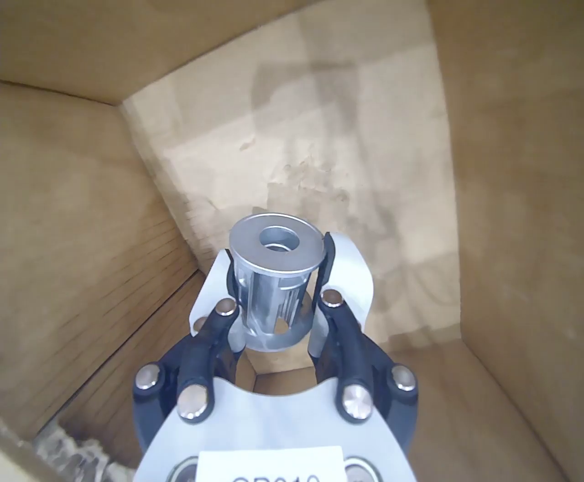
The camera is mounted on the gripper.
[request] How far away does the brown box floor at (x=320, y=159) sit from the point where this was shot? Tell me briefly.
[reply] Close to 165 mm.
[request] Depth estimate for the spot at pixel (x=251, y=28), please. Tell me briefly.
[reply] 136 mm from the camera.
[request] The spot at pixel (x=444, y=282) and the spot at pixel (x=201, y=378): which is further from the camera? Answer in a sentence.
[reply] The spot at pixel (x=444, y=282) is further away.
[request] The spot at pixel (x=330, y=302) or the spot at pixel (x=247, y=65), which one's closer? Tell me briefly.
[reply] Should be the spot at pixel (x=330, y=302).
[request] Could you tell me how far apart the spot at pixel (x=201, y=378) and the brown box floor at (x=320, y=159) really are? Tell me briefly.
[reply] approx 151 mm
